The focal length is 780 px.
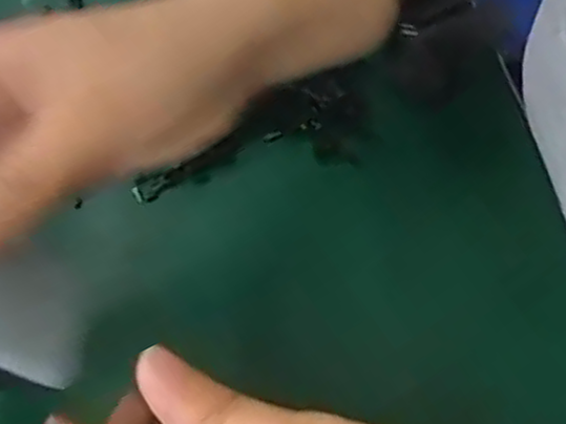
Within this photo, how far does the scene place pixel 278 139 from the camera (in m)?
0.378

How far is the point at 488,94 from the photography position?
0.380 m

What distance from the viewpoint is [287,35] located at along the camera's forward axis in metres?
0.291

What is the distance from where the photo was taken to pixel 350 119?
37.8 centimetres

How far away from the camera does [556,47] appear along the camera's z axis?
0.247m

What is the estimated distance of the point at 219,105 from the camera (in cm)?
28.7

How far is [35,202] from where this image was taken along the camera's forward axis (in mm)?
249

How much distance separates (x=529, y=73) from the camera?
0.266 meters

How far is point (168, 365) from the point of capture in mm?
228
